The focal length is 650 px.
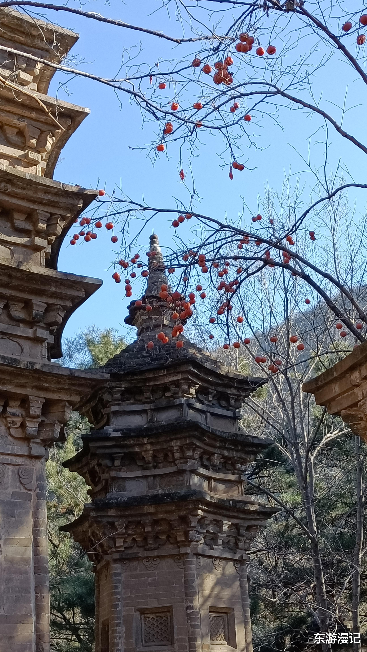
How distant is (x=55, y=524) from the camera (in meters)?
19.6

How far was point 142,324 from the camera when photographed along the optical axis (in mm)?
14672

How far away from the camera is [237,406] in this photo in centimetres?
1396

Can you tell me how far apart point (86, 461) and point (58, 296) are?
18.8 ft

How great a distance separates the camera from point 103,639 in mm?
12039

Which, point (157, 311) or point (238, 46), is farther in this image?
point (157, 311)

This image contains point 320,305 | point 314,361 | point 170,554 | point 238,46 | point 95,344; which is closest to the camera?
point 238,46

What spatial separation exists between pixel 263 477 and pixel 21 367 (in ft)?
46.2

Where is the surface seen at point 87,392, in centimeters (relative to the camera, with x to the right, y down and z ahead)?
(-124, 86, 831)

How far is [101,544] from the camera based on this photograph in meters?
12.1

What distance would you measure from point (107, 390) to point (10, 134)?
581 cm

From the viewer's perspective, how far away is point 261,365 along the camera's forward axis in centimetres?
1625

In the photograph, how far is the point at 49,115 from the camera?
7074 mm

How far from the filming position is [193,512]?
11.7m

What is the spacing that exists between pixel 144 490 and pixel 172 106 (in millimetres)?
8370

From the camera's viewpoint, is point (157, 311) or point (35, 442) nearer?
point (35, 442)

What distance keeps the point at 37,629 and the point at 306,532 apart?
8.44 metres

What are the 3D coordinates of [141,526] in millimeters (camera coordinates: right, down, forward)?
(-782, 3707, 11938)

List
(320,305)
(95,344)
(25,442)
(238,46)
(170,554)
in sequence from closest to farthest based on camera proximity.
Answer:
(238,46) < (25,442) < (170,554) < (320,305) < (95,344)

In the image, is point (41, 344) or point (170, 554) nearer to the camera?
point (41, 344)

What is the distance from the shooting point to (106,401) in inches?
519

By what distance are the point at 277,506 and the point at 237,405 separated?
6672 mm

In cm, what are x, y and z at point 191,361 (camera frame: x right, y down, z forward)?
(15, 70, 1273)
